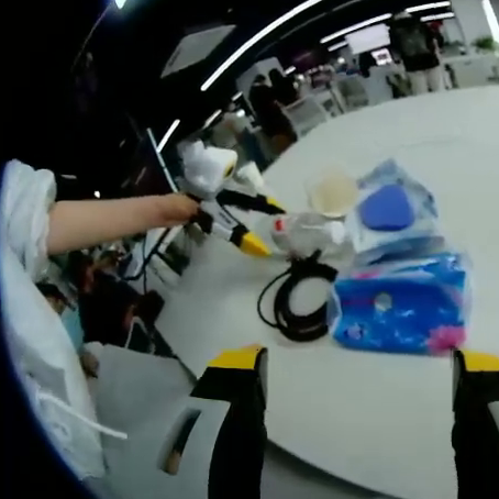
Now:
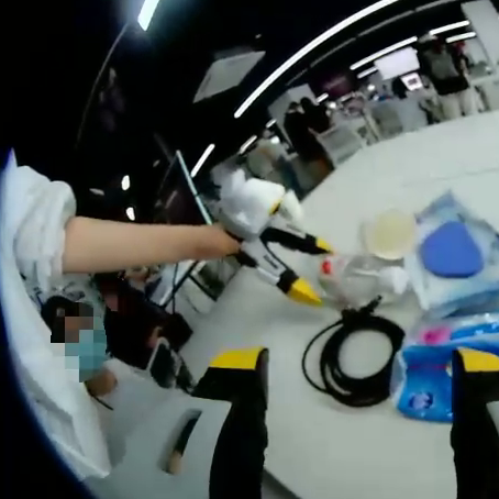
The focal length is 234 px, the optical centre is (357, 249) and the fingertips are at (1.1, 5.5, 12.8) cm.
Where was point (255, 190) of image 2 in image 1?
[212, 155]
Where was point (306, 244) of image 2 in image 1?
[257, 203]
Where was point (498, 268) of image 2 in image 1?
[425, 222]
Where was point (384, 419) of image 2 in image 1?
[325, 350]
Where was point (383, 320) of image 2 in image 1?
[324, 266]
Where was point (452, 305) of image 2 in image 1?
[380, 250]
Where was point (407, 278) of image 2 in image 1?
[345, 231]
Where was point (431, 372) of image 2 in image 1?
[361, 306]
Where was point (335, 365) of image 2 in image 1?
[286, 307]
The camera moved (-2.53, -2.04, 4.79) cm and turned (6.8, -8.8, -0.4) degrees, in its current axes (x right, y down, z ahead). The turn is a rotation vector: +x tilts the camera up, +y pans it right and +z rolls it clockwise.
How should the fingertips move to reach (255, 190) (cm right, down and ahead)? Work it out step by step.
In image 1: (212, 155)
Lens distortion: too large to triangulate
Depth by eye ≈ 27.9 cm
Right of the camera ≈ -13.4 cm
Down from the camera ≈ -7.7 cm
Offset = (right, down, depth) − fingertips = (-13.4, -7.7, 27.9) − (1.1, 5.5, 12.8) = (-14.5, -13.2, 15.1) cm
Is that point where the fingertips would close? no
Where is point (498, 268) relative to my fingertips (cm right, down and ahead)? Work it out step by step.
In image 1: (425, 222)
Lens distortion: too large to triangulate
Depth by eye ≈ 22.2 cm
Right of the camera ≈ 15.4 cm
Down from the camera ≈ 2.1 cm
Offset = (right, down, depth) − fingertips = (15.4, 2.1, 22.2) − (1.1, 5.5, 12.8) = (14.3, -3.4, 9.4) cm
Is that point where the fingertips would close? no
